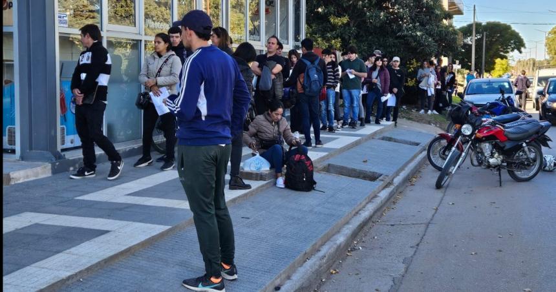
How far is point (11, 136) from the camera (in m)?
8.820
